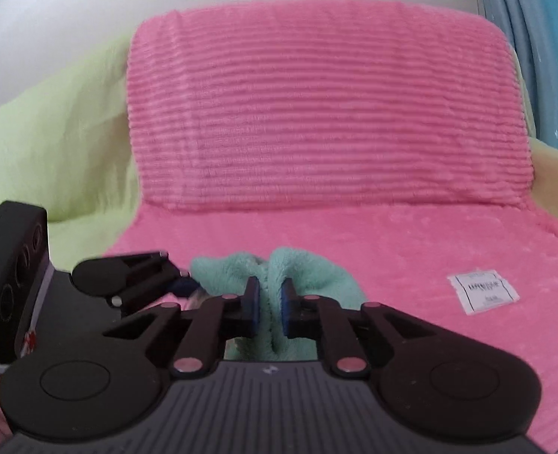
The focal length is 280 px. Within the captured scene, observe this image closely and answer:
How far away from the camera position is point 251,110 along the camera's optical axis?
1.432 ft

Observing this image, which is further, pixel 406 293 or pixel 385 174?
pixel 385 174

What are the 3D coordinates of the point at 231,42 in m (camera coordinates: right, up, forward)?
(-0.084, 0.335, 0.419)

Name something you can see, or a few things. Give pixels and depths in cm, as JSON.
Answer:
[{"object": "white tag", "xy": [482, 291], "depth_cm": 21.9}, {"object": "cloth", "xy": [305, 270], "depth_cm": 13.2}, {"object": "light green cover", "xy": [51, 146], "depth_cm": 53.2}]

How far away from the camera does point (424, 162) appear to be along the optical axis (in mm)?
405

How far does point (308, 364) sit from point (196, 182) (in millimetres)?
475

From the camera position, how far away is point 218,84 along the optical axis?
434 mm

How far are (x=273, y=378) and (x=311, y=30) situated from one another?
1.685 ft

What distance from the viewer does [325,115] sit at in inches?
16.54

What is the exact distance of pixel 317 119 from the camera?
0.424 meters

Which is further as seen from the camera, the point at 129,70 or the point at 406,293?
the point at 129,70

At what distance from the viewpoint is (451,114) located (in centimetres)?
37.8

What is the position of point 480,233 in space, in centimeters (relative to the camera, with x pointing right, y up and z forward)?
(27.2, -0.9, 30.4)

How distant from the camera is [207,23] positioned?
1.410 feet

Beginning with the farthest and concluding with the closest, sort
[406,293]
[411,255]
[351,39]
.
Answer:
[351,39]
[411,255]
[406,293]

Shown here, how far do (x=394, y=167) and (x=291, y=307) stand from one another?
388 millimetres

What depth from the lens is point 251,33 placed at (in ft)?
1.359

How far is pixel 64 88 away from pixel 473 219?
3.168 feet
